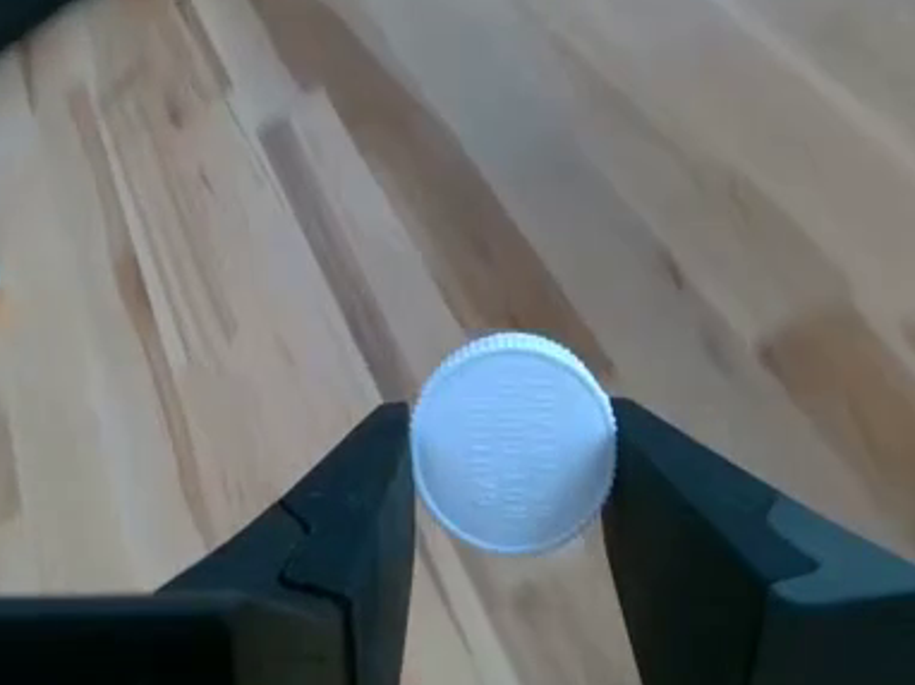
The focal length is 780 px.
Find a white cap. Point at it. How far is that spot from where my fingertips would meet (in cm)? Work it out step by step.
Where the fingertips would meet: at (512, 431), depth ≈ 10.9 cm
White cap: at (513, 432), depth ≈ 9.4 cm
Forward = object depth - fingertip depth = 9.4 - 10.9 = -1.5 cm
Right of the fingertips ≈ -0.1 cm
Down from the fingertips ≈ -0.2 cm
Straight-line distance = √(forward² + right² + down²) = √((-1.5)² + (-0.1)² + (-0.2)²) = 1.5 cm
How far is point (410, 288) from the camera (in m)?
0.34
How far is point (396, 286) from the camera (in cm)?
34.8
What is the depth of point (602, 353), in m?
0.30
